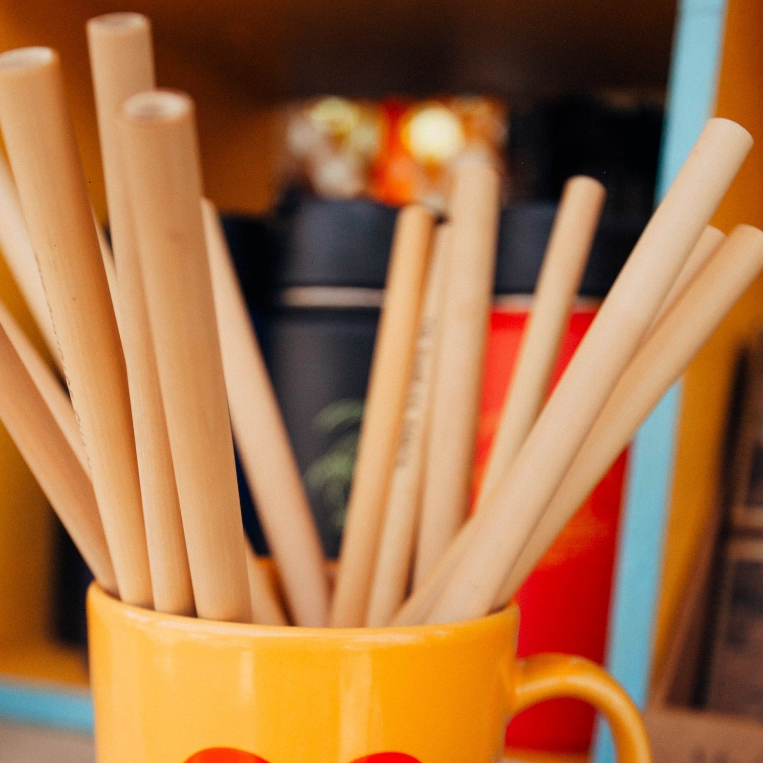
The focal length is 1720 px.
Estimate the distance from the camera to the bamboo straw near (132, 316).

approximately 32 centimeters

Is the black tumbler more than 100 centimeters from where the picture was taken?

no

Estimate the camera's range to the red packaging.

approximately 50 centimeters

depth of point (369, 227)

approximately 51 centimeters

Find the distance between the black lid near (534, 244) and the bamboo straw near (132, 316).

approximately 21 centimeters

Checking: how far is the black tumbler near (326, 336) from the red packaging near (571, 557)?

approximately 10 centimeters

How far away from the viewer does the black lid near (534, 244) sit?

approximately 50 centimeters

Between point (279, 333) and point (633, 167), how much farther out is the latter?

approximately 12 centimeters

